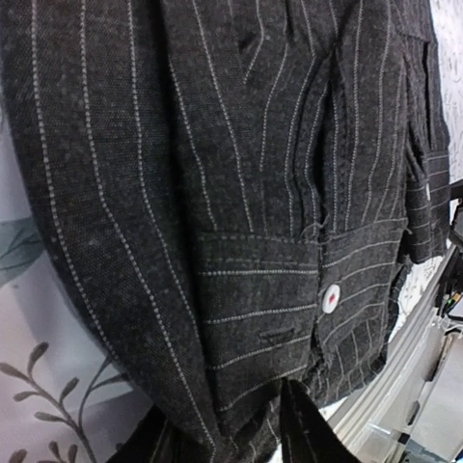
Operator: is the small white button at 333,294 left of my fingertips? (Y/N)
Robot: N
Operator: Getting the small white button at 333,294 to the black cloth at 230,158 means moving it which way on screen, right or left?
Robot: left
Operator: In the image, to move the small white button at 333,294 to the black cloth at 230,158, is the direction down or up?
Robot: up
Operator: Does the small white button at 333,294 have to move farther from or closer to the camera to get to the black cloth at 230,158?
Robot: closer
